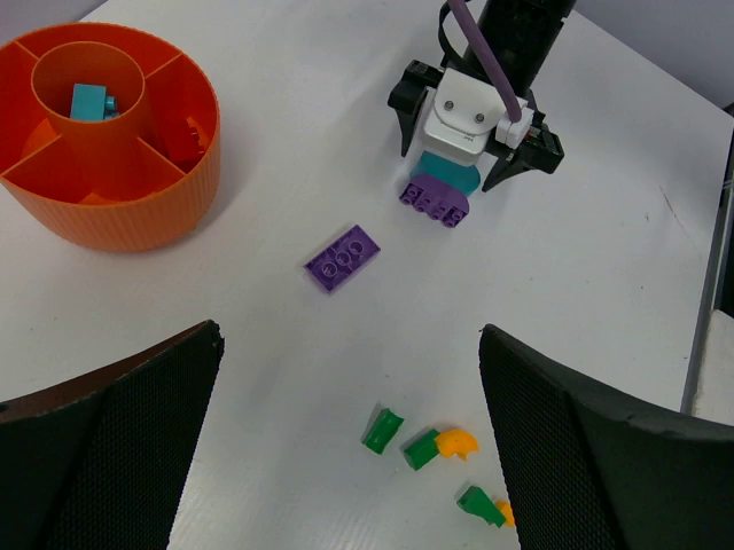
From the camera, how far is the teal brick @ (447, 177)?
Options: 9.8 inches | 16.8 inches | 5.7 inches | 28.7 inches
16.8 inches
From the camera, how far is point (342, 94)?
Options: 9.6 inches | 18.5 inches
18.5 inches
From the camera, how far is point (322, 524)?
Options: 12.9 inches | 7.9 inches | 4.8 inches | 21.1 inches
12.9 inches
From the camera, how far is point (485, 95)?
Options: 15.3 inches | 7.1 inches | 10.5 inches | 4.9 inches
10.5 inches
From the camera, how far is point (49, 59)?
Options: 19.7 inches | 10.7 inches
10.7 inches
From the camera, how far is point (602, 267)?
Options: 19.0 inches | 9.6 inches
19.0 inches
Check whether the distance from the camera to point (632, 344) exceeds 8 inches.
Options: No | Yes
Yes
